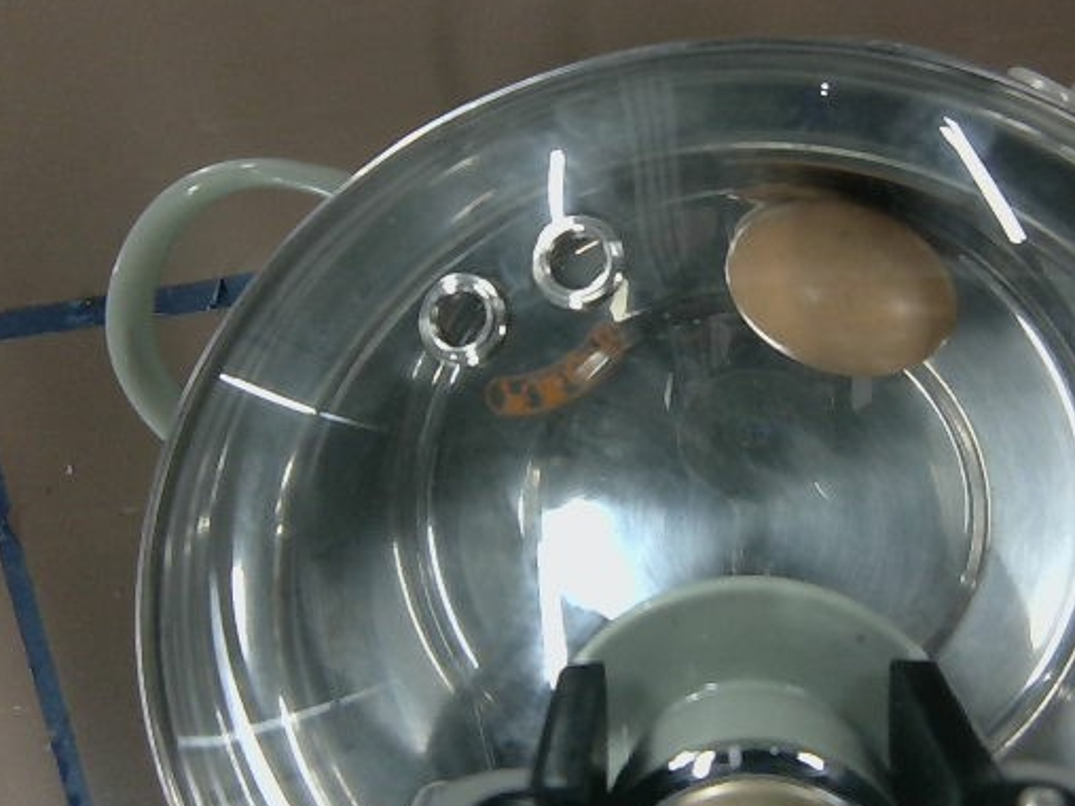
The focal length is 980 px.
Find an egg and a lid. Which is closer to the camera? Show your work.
Egg: pixel (830, 278), depth ~ 23.5 cm
Lid: pixel (606, 352), depth ~ 27.1 cm
Compare the depths: 23.5 < 27.1
Closer: egg
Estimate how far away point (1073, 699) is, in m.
0.269
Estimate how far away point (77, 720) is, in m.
0.367
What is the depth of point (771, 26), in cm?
29.9
